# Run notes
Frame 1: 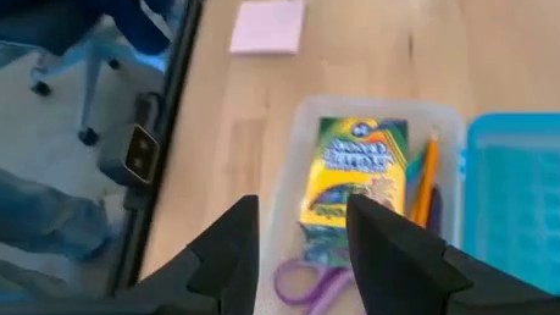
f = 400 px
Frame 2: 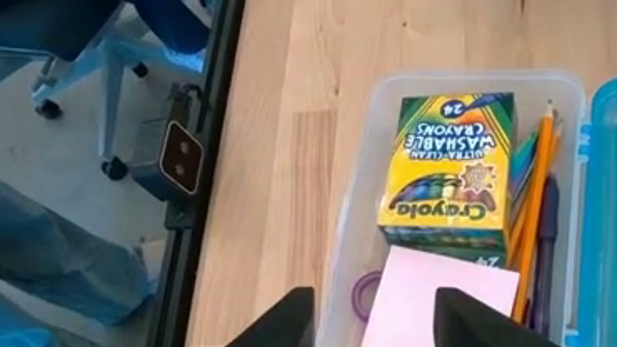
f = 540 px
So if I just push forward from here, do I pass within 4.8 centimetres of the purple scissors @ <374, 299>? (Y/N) N
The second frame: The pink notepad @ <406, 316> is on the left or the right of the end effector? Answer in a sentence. Relative to my fingers, the pink notepad @ <406, 316> is on my right.
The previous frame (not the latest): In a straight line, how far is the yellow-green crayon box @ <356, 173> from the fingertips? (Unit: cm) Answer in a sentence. From the fingertips, the distance to the yellow-green crayon box @ <356, 173> comes to 19.2 centimetres.
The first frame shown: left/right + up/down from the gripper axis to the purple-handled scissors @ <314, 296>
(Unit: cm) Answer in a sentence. To aim the arm at the purple-handled scissors @ <314, 296>, jog it 2.3 centimetres to the right and 14.8 centimetres down.
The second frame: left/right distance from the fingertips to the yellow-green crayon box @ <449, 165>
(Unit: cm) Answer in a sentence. Seen from the wrist camera, the yellow-green crayon box @ <449, 165> is offset from the fingertips by 6.5 centimetres to the right.
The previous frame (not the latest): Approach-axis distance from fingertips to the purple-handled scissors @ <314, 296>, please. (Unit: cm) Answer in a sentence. Looking down the gripper's axis, the fingertips are behind the purple-handled scissors @ <314, 296> by 13.7 centimetres.
